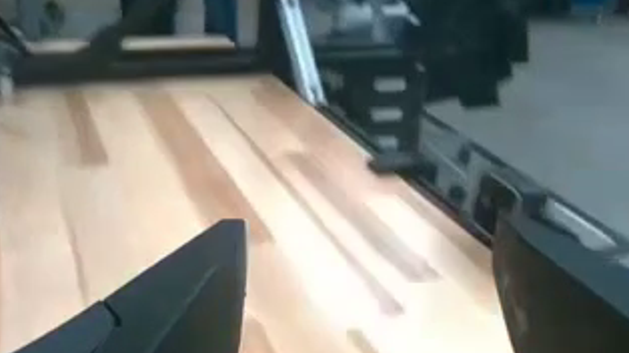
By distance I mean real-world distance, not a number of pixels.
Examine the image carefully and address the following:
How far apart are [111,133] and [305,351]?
0.34 meters

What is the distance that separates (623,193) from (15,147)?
2469 millimetres

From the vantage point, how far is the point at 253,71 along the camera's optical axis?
81.2 centimetres

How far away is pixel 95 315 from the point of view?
0.07 meters

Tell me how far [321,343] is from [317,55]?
0.53 meters

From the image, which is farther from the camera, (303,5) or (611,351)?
(303,5)

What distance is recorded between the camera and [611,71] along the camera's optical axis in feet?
13.69

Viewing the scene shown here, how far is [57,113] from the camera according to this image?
0.64 metres

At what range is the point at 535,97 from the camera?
3569 mm

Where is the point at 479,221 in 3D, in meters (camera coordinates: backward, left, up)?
(-0.480, -0.121, -0.032)

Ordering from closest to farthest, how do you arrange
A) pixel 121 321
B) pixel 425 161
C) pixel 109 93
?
pixel 121 321 → pixel 425 161 → pixel 109 93

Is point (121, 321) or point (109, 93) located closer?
point (121, 321)

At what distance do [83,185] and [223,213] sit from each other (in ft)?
0.38

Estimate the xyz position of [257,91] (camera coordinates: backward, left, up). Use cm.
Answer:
(-75.1, 6.6, 10.0)

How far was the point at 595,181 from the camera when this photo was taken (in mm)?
2618

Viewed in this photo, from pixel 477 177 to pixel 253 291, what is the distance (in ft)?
0.62

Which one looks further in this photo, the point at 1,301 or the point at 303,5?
the point at 303,5

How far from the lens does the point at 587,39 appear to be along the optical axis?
193.06 inches

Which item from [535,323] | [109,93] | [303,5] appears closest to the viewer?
[535,323]

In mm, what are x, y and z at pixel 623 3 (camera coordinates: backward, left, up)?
(-5238, -2566, 1436)

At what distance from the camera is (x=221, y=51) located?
0.82 metres

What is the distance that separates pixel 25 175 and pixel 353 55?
0.47 m

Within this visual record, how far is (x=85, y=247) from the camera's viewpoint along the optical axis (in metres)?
0.43
